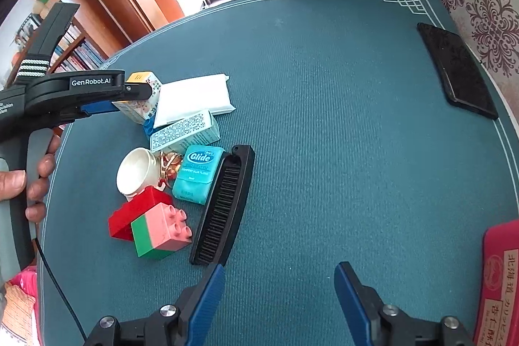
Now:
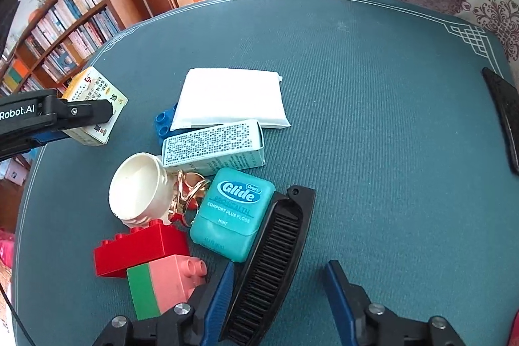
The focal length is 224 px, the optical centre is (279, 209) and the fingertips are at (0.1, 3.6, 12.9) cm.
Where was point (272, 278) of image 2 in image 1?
[224, 208]
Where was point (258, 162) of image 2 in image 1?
[214, 138]
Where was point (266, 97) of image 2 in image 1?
[215, 93]
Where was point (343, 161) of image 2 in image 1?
[277, 125]
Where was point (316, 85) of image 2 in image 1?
[255, 75]
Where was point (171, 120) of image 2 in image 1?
[153, 122]
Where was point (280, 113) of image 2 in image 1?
[226, 102]
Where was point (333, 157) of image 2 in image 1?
[269, 123]
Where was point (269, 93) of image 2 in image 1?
[217, 90]
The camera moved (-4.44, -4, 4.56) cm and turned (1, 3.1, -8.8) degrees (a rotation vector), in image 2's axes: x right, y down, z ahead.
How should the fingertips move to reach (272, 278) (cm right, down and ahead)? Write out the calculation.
Match in image 1: (224, 208)
Lens distortion: small
Without the rotation = (224, 208) rotated by (-1, -3.1, 8.8) degrees = (212, 202)
Parallax in y = 202 - 278 = -76 px
Pixels from centre = 202 - 209 = -7 px
Depth = (focal length × move down - pixels from centre × move ahead) / parallax = (224 × (-4) - (-7) × 4.56) / (-76) = (-896 - (-31.92)) / (-76) = -864.08 / (-76) = 11.4 cm
Right of the camera = (x - centre x) × depth / focal length = (272 - 279) × 11.4 / 224 = -0.4 cm
Down from the camera = (y - centre y) × depth / focal length = (278 - 209) × 11.4 / 224 = 3.5 cm
From the fingertips = (right, down, depth) - fingertips = (-0.4, 3.5, 11.4) - (0.1, 3.6, 12.9) = (-0.5, -0.1, -1.5) cm
Between the fingers? yes
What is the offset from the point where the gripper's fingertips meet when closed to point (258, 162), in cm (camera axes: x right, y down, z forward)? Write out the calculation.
Match in image 1: (214, 138)
Lens distortion: too large to triangulate
Estimated depth ≈ 13.7 cm
Right of the camera = (x - centre x) × depth / focal length = (258 - 279) × 13.7 / 224 = -1.3 cm
Down from the camera = (y - centre y) × depth / focal length = (162 - 209) × 13.7 / 224 = -2.9 cm
From the fingertips = (right, down, depth) - fingertips = (-1.3, -2.9, 13.7) - (0.1, 3.6, 12.9) = (-1.4, -6.5, 0.8) cm
Between the fingers? no
